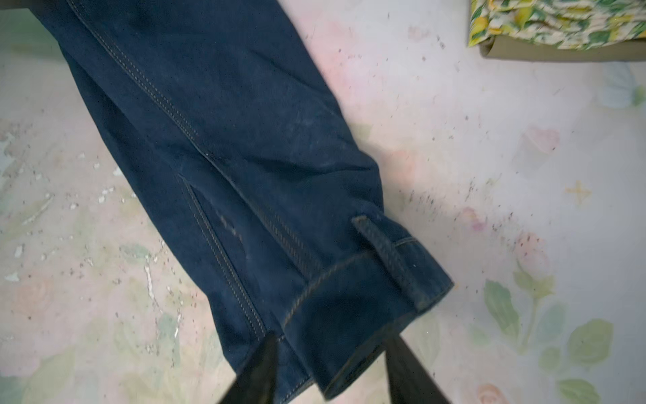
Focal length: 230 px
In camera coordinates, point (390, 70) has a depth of 295 millimetres.
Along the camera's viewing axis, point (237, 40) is 267 millimetres out.
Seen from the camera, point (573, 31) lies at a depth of 261 millimetres.
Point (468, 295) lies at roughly 231 millimetres from the camera.
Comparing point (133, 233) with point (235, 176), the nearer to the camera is point (235, 176).
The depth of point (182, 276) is 236 millimetres.
